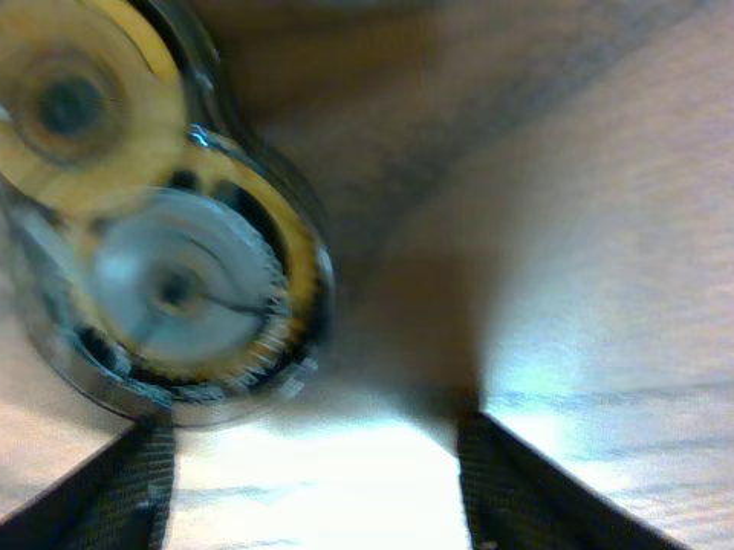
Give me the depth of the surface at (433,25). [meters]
Estimated at 0.070 m.
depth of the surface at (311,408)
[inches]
The camera is 3.7 in from the surface at (311,408).
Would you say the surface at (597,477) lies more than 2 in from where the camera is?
yes
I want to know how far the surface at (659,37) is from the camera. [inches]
About 2.9 in from the camera.
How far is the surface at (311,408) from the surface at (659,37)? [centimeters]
Roughly 8.1 cm in a straight line.
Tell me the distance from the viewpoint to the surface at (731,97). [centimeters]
It's about 7.7 cm away.
